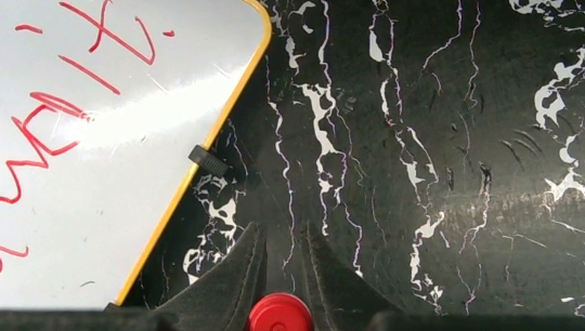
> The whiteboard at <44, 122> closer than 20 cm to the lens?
No.
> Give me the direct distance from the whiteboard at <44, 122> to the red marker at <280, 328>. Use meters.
Around 0.35 m.
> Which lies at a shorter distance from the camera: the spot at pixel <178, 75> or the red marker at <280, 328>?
Going with the red marker at <280, 328>.
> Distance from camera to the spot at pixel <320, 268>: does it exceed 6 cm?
Yes.
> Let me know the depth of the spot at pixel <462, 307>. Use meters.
0.29 m.
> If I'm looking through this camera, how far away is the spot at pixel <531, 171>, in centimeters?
Roughly 28 cm.
